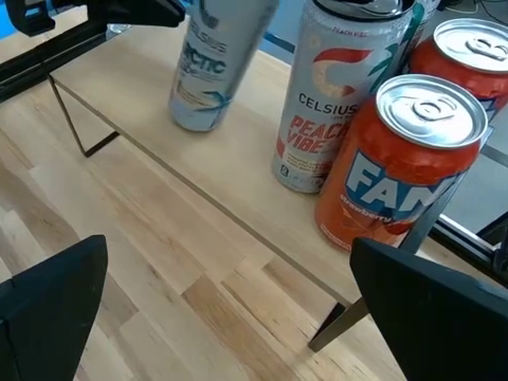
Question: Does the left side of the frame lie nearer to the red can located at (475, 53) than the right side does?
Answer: no

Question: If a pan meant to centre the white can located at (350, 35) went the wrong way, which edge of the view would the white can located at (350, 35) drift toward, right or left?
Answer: right

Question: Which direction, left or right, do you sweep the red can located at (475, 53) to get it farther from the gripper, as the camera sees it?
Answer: right

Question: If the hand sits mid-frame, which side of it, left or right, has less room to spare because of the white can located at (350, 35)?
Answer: right

